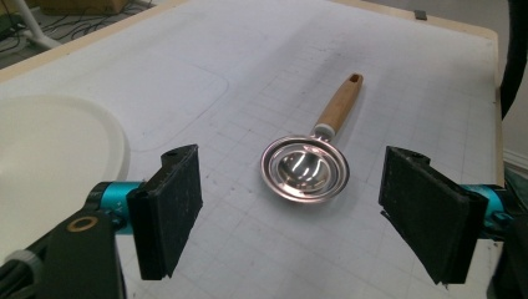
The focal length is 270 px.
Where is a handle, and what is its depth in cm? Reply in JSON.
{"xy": [333, 117], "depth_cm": 25.6}
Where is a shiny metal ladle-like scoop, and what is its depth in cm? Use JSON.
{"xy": [303, 165], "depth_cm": 22.8}
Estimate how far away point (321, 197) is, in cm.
20.5
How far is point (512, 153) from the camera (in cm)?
108.8
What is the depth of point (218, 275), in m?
0.175
